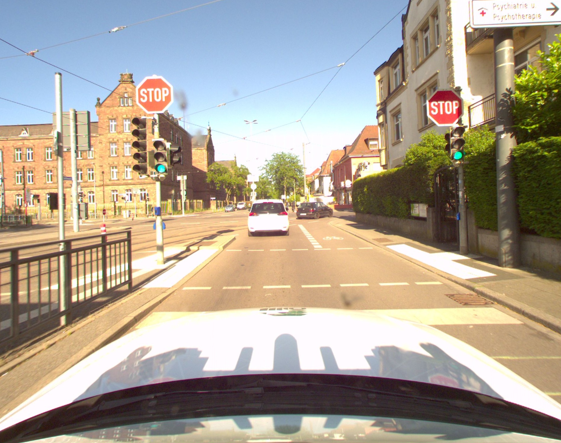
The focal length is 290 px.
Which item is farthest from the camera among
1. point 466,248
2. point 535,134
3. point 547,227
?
point 466,248

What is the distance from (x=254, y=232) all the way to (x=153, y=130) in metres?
6.54

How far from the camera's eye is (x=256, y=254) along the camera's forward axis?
333 inches

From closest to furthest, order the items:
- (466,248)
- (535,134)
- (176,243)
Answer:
(535,134)
(466,248)
(176,243)

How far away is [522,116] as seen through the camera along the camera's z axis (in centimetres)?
544

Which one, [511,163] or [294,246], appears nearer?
[511,163]

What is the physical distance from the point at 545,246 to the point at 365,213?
1081 centimetres

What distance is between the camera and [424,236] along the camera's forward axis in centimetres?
963

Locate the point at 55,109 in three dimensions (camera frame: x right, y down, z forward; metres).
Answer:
(-2.69, -1.32, 3.35)

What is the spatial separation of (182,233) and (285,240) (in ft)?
21.8

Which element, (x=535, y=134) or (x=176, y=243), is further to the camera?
(x=176, y=243)

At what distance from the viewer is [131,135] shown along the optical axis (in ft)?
21.0

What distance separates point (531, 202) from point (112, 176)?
53205mm

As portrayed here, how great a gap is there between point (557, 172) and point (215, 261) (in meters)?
7.05

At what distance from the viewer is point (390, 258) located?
7484mm

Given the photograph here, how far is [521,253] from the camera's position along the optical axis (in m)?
5.78

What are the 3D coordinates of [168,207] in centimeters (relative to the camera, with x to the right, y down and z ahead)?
(-1816, -227, 4669)

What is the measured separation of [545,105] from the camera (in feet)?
19.5

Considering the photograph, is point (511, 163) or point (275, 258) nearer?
point (511, 163)

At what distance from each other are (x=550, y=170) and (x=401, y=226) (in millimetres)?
6764

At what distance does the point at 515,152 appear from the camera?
5388 mm

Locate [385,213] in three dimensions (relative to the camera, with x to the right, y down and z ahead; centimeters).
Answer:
(465, -38, 1290)

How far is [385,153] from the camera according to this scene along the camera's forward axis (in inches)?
829
